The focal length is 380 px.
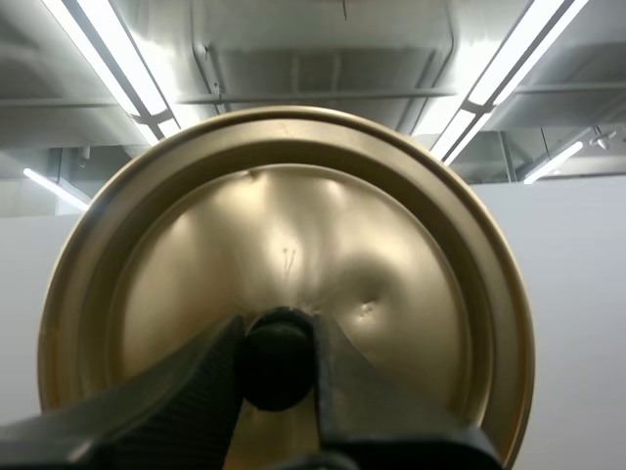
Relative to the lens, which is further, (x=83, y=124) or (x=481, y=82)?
(x=83, y=124)

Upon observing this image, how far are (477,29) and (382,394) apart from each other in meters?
2.374

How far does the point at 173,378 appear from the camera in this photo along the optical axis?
7.8cm

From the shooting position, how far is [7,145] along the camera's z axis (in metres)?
2.536

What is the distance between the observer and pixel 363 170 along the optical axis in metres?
0.157

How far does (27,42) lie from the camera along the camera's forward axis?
179.4 cm

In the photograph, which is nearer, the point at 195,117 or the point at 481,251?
the point at 481,251

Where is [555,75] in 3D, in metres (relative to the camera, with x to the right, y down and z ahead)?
(1.429, -0.962, 2.289)

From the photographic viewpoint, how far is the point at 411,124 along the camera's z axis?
2665mm

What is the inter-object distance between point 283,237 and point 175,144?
57mm

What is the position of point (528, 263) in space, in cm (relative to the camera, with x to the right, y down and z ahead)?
(29.8, 4.2, 53.9)

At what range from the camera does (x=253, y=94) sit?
2.248 m

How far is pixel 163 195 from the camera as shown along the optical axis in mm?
152

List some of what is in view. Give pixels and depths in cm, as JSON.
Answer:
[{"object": "gold lid", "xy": [294, 216], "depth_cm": 15.4}]

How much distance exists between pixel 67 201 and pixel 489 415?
401.4 cm

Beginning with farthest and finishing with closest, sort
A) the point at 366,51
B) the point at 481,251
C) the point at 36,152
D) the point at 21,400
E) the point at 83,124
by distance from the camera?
1. the point at 36,152
2. the point at 83,124
3. the point at 366,51
4. the point at 21,400
5. the point at 481,251

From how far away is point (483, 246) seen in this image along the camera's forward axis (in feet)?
0.479

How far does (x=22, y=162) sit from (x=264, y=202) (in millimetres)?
4004
